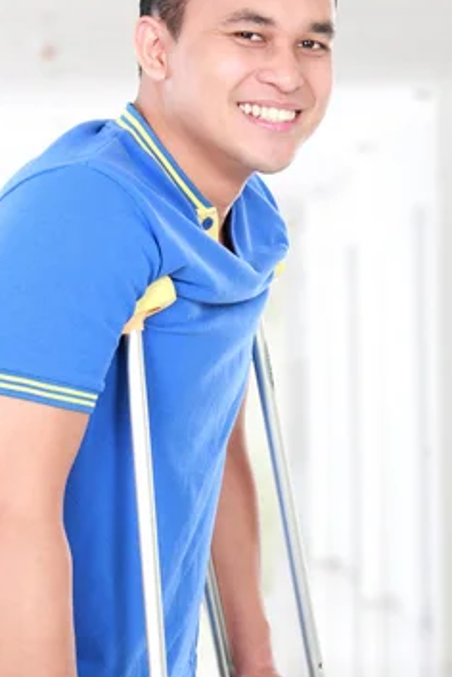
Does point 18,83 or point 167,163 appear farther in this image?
point 18,83

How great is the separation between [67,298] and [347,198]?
13.2 metres

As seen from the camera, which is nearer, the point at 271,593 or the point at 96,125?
the point at 96,125

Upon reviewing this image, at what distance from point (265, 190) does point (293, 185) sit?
45.0 feet

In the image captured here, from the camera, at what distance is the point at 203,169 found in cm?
172

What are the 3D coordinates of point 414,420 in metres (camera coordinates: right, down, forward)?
(1.23, 0.54, 11.21)

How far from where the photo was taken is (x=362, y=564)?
43.3 feet

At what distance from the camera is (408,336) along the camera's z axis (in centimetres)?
1143

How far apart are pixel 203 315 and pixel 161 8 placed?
317mm

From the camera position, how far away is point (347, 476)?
47.5 ft

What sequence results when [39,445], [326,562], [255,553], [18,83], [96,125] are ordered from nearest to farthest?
[39,445] < [96,125] < [255,553] < [18,83] < [326,562]

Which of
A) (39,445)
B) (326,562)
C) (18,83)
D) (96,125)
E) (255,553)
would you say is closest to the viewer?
(39,445)

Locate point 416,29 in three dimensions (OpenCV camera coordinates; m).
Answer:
(0.95, -1.53, 8.58)

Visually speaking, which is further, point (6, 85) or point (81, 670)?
point (6, 85)

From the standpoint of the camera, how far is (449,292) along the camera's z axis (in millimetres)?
9556

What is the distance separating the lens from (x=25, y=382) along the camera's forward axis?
4.71 feet

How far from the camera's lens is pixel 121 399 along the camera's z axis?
167cm

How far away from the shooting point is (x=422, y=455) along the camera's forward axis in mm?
10967

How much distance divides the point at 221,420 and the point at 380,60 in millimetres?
7901

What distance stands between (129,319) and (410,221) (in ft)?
32.4

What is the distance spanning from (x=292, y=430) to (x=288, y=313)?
1.21 meters

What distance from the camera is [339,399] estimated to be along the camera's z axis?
15.1 metres

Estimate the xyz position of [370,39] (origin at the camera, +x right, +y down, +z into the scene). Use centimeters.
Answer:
(74, -153, 885)
